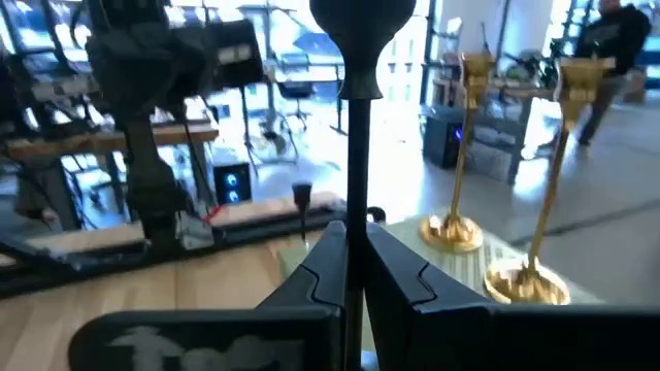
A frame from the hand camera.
**distance from camera to the black candle stick holder at x=359, y=123, in centimeters? Digits only.**
9

**Tell me if point x=101, y=182 is nearer to the camera than 170 cm. (Y/N)**
N

**Tell me the distance from the camera to point x=173, y=124. I need it in centimeters. Digits only.**
159

**What's the spatial distance between point x=589, y=169 and the black candle stick holder at x=359, y=123, in centimeters? Digits only.**
416

**nearer the camera? point x=324, y=148 or point x=579, y=200**
point x=579, y=200

